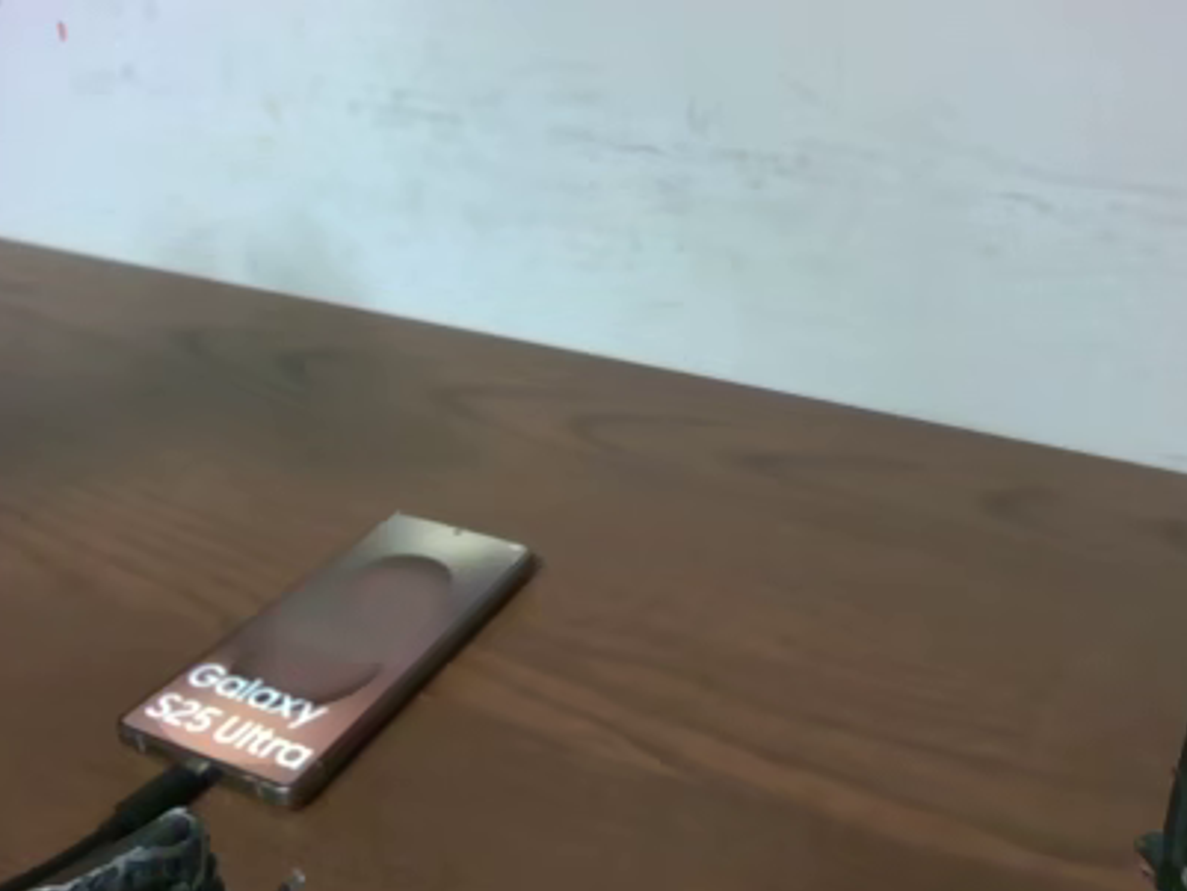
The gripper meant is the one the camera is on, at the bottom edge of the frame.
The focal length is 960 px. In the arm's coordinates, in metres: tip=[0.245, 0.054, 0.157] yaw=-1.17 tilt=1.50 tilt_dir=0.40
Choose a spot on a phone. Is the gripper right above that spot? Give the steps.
Phone: at (291, 694)
Spot straight below the gripper: below the image
Gap right in the image ≈ -0.127 m
Gap up in the image ≈ 0.204 m
Image right, in the arm's axes = (cos(yaw), sin(yaw)) = (cos(-1.17), sin(-1.17)) = (0.390, -0.921)
Image up, in the arm's axes = (-sin(yaw), cos(yaw)) = (0.921, 0.390)
Move = gap right × image right + gap up × image up = -0.127 × (0.390, -0.921) + 0.204 × (0.921, 0.390) = (0.138, 0.197) m
Goal = tip + move = (0.245, 0.054) + (0.138, 0.197) = (0.383, 0.251) m
Distance to move = √(0.138² + 0.197²) = 0.241 m
Lined up (within 0.02 m)? 0.241 ≥ 0.02, so no
